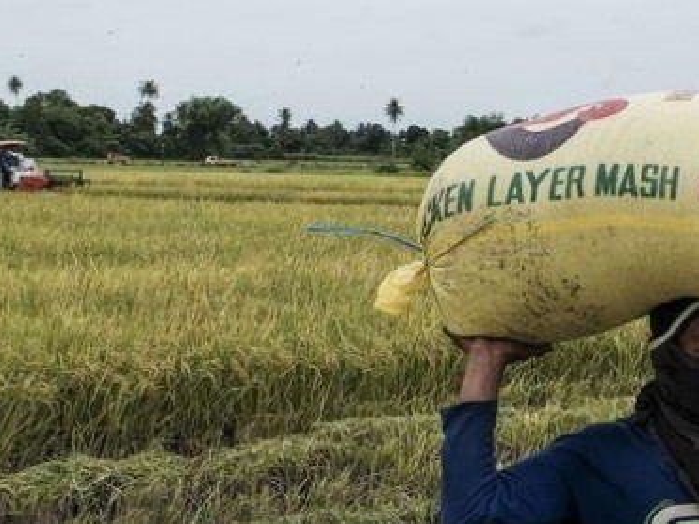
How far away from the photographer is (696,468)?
1.82 metres

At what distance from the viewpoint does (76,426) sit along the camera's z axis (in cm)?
590

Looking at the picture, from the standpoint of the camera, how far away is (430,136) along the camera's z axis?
227ft

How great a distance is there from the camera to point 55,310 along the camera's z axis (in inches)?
281

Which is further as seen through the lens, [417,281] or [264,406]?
[264,406]

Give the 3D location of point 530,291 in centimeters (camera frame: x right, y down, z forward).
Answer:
(31, 5, 206)

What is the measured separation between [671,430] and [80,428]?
4361 mm

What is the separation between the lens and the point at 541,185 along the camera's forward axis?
6.58ft

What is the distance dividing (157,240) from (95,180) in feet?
71.6

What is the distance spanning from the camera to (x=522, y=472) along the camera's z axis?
194 centimetres

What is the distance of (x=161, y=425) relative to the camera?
6.09 meters

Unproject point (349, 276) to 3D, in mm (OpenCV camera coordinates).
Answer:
(30, 107, 9460)

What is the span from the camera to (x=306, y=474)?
520cm

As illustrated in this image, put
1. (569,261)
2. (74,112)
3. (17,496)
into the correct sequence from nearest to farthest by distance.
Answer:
1. (569,261)
2. (17,496)
3. (74,112)

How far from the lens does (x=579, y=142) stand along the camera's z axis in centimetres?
199

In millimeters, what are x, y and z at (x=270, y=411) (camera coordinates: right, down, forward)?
(-358, 736, 6246)

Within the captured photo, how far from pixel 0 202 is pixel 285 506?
15.0 m

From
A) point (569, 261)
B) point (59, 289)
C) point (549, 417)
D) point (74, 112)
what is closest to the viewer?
point (569, 261)

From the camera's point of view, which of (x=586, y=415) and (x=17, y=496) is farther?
(x=586, y=415)

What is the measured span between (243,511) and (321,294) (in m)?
3.80

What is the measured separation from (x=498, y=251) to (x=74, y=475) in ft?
11.2

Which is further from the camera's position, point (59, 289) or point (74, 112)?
point (74, 112)

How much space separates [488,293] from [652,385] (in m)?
0.33
